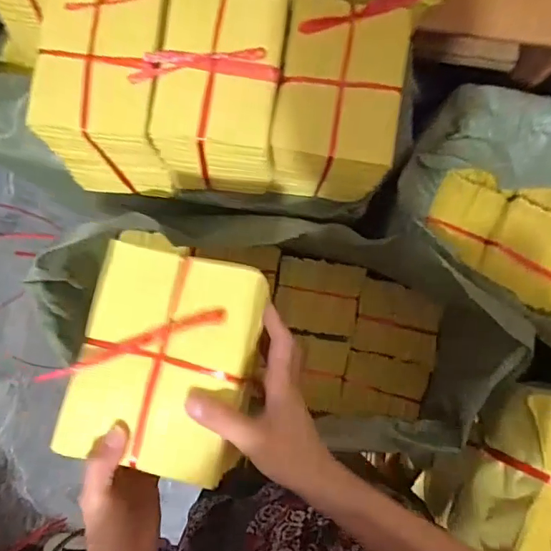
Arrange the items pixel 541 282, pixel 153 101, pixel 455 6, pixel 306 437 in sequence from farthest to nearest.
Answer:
1. pixel 455 6
2. pixel 541 282
3. pixel 153 101
4. pixel 306 437

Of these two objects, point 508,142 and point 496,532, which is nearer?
point 496,532

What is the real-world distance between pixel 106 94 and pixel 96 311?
0.239 meters

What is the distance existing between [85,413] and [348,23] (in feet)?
1.442

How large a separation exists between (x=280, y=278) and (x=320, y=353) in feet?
0.464

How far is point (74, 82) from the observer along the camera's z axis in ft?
1.504

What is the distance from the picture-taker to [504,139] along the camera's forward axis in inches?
23.39

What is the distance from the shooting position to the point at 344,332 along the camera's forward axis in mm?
736

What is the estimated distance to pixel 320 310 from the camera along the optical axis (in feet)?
2.456

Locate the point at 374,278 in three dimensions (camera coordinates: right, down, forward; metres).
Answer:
(0.161, 0.007, 0.745)

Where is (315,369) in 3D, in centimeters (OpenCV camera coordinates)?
(6.6, 15.4, 73.4)

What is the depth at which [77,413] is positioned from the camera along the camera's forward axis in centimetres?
32.1

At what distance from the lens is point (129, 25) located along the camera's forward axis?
0.472 meters

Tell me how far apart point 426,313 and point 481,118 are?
0.957 ft

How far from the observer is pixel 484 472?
58.0 cm

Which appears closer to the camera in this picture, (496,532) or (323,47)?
(323,47)

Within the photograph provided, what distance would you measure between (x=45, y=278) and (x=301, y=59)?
1.218 feet

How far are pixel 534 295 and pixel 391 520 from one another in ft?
1.292

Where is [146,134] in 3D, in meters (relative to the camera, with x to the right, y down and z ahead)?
(-0.128, -0.138, 0.461)

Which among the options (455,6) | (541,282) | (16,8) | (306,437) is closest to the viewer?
(306,437)

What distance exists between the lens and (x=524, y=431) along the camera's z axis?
535 millimetres

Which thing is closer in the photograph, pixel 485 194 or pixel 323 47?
pixel 323 47

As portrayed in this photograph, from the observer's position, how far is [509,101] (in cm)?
58.8
